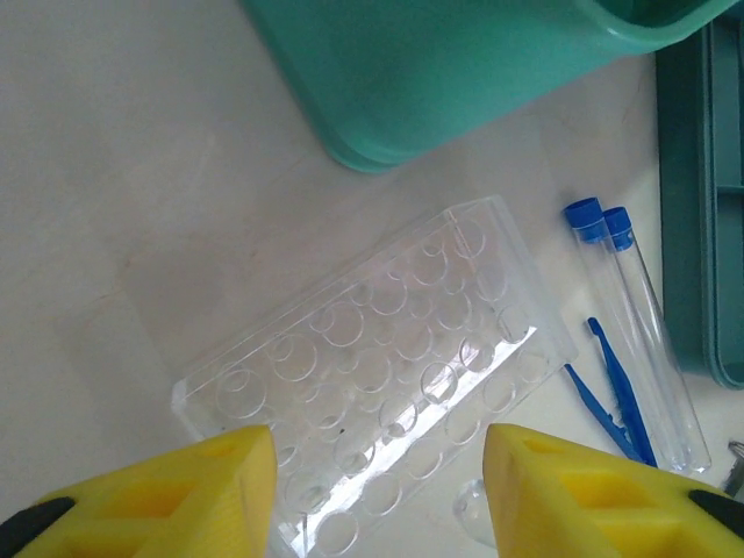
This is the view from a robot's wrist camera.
aligned with the blue cap @ 585,217 within 4.3 centimetres? (Y/N)
N
With 30 centimetres more along my pointing direction, would I still be short of the dark green tray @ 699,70? (Y/N)
N
The dark green tray — how much sideways and how much up or down to line up? Round it. Write numbers in words.
right sixteen centimetres; up seven centimetres
Please estimate how far the blue cap @ 585,217 lies ahead of the gripper tips along its pointing axis. Round it. Write numbers in words.
fourteen centimetres
